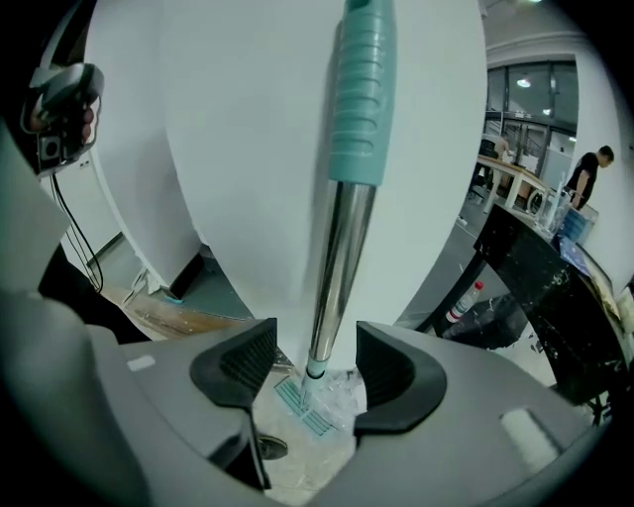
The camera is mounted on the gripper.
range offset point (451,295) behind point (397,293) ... 30.7 centimeters
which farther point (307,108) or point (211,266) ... point (211,266)
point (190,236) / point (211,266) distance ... 29.5 centimeters
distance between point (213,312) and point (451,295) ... 108.5 centimeters
